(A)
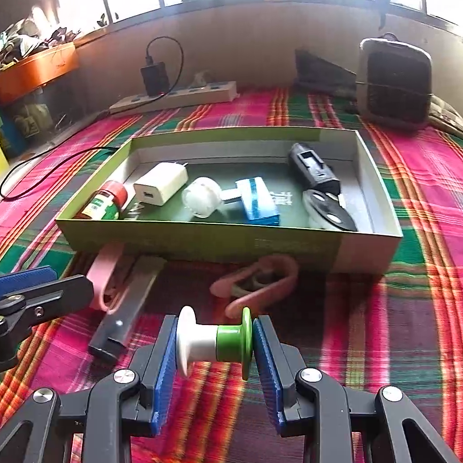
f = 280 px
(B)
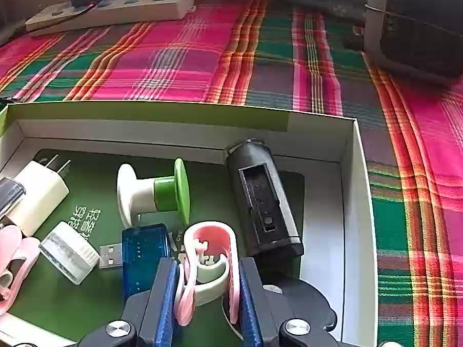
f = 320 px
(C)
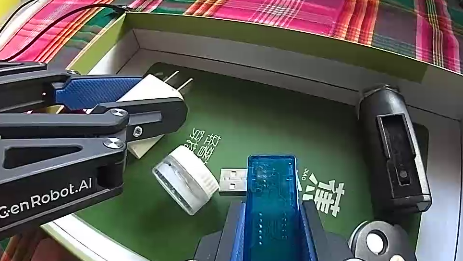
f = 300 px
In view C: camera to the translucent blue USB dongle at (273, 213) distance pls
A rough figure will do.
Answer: Roughly 12 cm from the viewpoint.
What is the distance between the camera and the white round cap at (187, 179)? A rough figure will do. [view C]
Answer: I'd estimate 12 cm.
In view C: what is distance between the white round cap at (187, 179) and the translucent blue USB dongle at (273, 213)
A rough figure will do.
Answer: The distance is about 4 cm.
